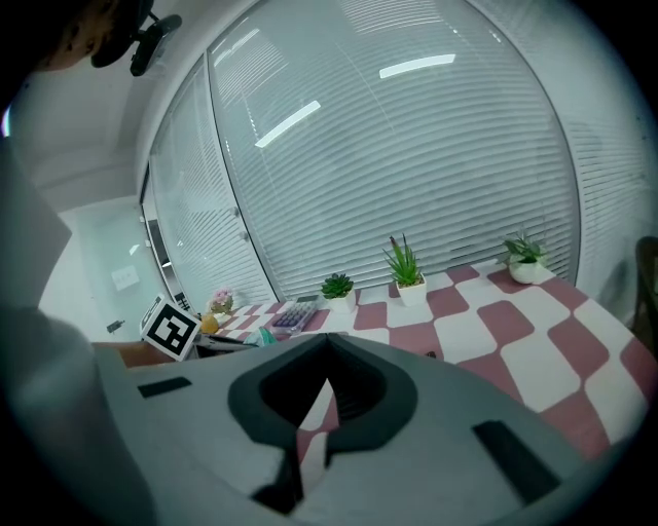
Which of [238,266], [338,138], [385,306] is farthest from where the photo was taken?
[238,266]

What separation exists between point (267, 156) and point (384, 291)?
1.723 ft

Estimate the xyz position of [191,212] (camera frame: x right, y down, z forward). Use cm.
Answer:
(-75.5, -26.1, 65.6)

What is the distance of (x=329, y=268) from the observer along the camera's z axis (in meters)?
0.466

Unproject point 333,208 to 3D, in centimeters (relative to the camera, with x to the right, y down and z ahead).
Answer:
(0.7, -14.0, 40.5)

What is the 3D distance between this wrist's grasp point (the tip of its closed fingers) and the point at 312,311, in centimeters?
27.0

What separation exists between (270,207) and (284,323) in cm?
35.8

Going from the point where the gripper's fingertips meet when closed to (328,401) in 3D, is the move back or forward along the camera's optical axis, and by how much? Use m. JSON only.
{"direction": "forward", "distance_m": 0.043}

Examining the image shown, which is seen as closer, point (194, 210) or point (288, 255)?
point (288, 255)

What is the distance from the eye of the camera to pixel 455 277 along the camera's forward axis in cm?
28.2

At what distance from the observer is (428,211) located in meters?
0.325

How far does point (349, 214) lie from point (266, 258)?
0.338m

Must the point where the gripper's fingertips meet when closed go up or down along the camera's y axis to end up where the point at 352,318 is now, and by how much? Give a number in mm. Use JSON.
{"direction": "down", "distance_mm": 67}

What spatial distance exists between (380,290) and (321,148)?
1.319ft

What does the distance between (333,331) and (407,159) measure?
16.20 inches

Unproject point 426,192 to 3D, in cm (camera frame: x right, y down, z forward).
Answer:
(22.2, -15.8, 31.4)

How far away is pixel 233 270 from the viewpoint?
636mm

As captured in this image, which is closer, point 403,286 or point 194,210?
point 403,286

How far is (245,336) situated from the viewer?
14.72 inches

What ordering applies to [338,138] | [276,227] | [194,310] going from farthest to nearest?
[194,310], [276,227], [338,138]

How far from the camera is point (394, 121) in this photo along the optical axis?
282 millimetres

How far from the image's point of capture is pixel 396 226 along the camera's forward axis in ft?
1.194

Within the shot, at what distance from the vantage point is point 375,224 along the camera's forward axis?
380mm

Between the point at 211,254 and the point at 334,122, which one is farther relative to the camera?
the point at 211,254

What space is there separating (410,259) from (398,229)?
132mm

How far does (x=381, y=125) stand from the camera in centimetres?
29.6

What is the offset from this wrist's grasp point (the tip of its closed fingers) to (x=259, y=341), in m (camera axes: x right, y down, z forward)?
(-0.127, 0.100, 0.151)
